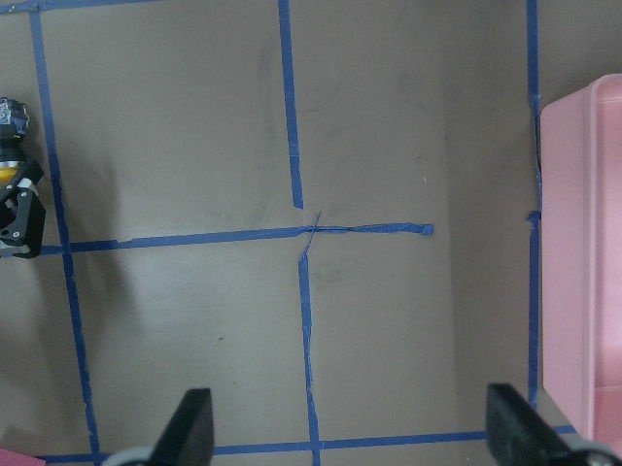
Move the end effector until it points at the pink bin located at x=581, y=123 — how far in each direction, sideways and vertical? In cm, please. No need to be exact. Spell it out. twenty centimetres right and thirteen centimetres up
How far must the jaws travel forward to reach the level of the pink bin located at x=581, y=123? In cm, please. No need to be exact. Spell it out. twenty-one centimetres
